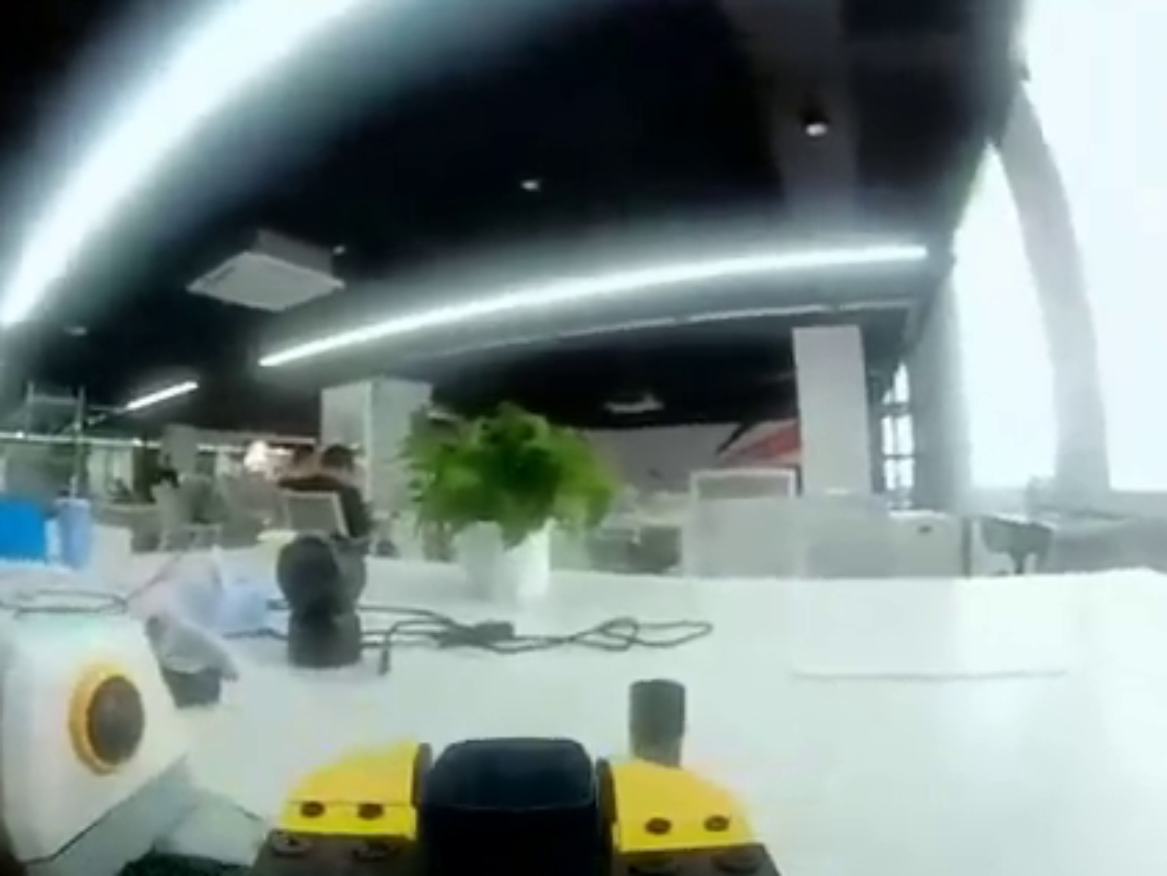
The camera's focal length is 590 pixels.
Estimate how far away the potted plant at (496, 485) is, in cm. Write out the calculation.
Physical size: about 23.5 cm
Opposite edges: (453, 539), (547, 423)
Size in pixels = sqrt((547 - 453)^2 + (539 - 423)^2) = 149 px
Distance = focal length * physical size / size in pixels = 590 * 23.5 / 149 = 93.1 cm
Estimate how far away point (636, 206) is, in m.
3.157
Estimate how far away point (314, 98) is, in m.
2.076
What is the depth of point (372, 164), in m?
2.650
